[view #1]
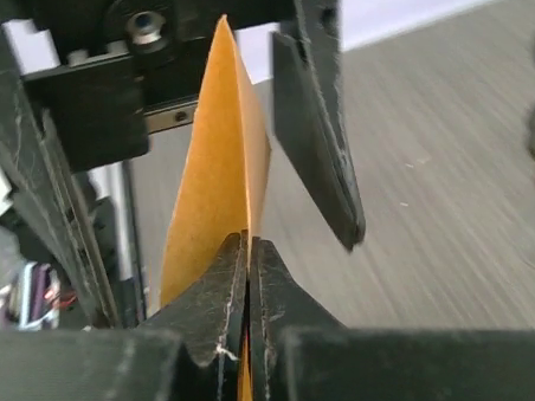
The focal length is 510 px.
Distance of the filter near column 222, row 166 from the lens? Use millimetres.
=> about 120 mm
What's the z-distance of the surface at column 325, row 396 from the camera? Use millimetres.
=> about 32 mm
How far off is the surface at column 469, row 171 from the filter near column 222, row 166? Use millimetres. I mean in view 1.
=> about 485 mm
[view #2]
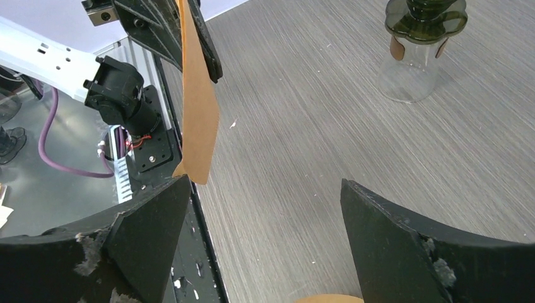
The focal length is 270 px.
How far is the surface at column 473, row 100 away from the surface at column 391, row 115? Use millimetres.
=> about 123 mm
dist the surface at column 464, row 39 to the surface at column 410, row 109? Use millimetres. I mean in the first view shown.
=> about 159 mm
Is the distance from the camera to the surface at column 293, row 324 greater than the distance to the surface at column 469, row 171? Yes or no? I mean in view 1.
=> no
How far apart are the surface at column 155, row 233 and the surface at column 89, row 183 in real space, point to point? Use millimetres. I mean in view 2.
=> about 506 mm
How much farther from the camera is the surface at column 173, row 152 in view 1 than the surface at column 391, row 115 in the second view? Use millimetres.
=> 238 mm
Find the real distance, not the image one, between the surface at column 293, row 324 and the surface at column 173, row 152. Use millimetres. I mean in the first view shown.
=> about 616 mm
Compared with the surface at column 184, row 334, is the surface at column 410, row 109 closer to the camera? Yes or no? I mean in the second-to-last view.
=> no
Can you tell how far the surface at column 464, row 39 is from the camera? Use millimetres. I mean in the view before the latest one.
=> about 701 mm
